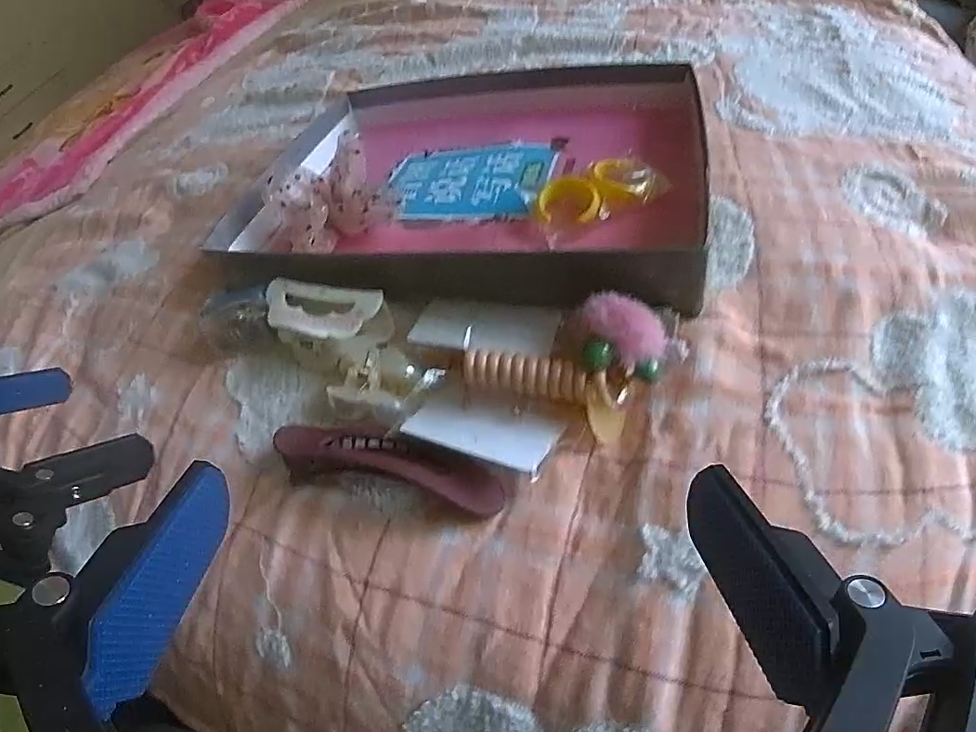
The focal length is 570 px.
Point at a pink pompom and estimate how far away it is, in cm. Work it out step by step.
Location: (614, 317)
Edges: (595, 295), (660, 360)
Span in pixels = √((660 − 595)² + (360 − 295)²) = 92 px
Actual span ≈ 3.9 cm
Distance from the camera = focal length × actual span ÷ span in pixels = 570 × 3.9 ÷ 92 = 24.2 cm
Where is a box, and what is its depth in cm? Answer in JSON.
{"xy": [650, 254], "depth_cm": 23.9}
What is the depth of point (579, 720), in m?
0.163
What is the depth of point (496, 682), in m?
0.179
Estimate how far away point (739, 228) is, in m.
0.289
